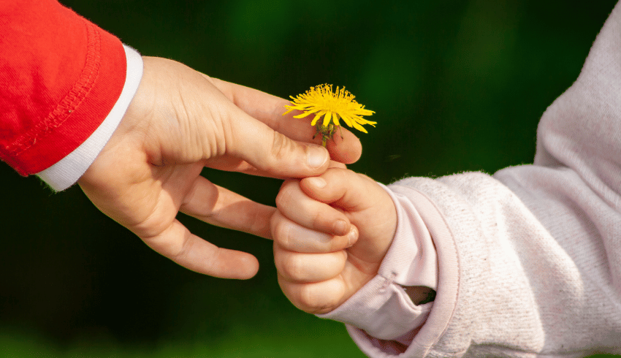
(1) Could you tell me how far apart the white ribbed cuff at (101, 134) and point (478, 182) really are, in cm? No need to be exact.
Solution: 19 cm
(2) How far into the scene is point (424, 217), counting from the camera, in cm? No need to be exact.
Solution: 26 cm
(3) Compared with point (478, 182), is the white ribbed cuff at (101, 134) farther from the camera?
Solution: nope
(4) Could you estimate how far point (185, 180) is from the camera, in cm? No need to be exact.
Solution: 28 cm
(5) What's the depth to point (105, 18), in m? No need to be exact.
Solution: 0.33 m
